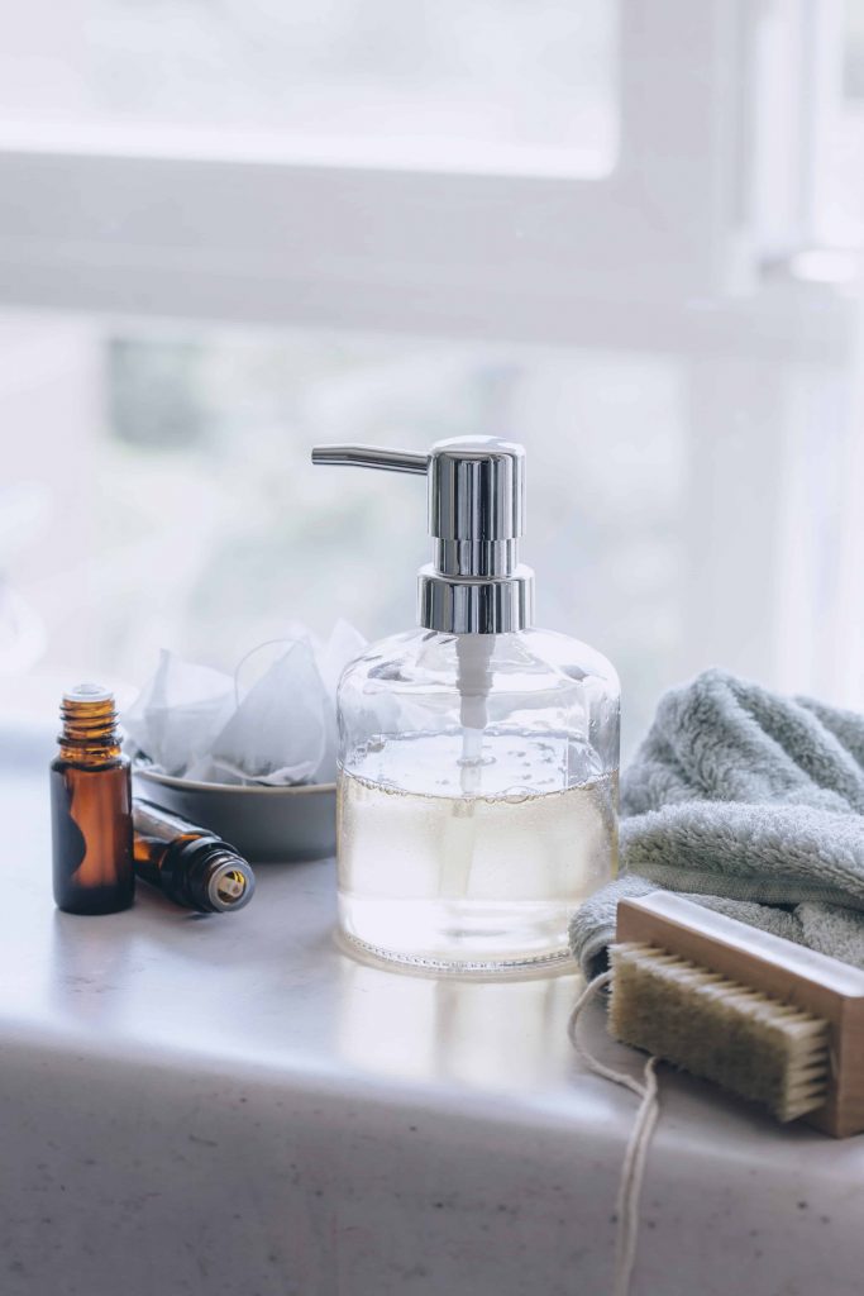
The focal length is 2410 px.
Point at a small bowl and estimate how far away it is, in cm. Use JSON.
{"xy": [252, 814], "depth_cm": 74.5}
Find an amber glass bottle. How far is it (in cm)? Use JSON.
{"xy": [92, 806], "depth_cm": 71.1}
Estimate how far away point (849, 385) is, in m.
0.945
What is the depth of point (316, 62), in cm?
95.0
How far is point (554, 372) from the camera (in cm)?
97.1
